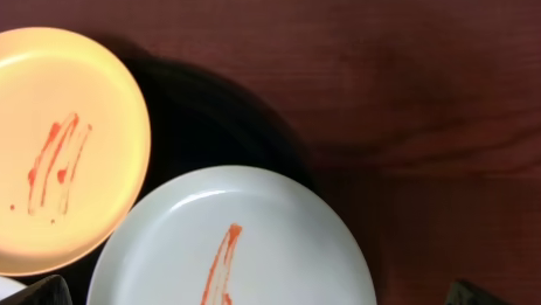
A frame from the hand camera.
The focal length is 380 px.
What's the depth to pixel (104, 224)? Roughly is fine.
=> 0.27 meters
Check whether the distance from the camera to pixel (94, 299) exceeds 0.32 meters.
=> Nope
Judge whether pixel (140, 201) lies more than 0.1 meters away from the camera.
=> Yep
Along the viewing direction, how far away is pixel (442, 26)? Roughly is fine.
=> 0.33 meters
